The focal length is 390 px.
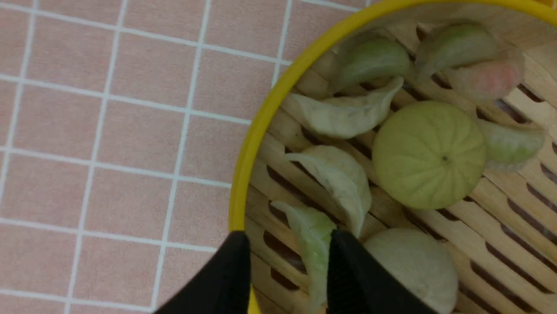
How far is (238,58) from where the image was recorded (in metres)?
0.222

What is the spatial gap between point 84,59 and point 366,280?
0.196 m

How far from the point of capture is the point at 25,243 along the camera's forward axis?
0.692ft

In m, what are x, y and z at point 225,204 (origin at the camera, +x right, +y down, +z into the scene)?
(-0.031, 0.024, 0.222)

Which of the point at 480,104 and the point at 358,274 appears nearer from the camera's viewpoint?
the point at 358,274

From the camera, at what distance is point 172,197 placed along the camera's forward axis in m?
0.219

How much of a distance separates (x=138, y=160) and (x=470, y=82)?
7.19 inches

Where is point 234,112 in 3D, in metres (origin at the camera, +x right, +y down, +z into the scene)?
(-0.026, -0.028, 0.222)

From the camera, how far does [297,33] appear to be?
225 millimetres

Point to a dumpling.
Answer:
(313, 244)

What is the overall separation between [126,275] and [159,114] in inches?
3.57

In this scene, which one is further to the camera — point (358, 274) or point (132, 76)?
point (132, 76)

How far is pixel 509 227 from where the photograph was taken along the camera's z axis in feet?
0.740

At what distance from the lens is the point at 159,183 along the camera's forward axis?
0.716 ft

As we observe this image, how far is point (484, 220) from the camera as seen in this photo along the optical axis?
22.3 cm

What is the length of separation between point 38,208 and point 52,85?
0.066 metres

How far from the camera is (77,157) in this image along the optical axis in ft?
0.700

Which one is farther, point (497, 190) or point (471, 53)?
point (497, 190)
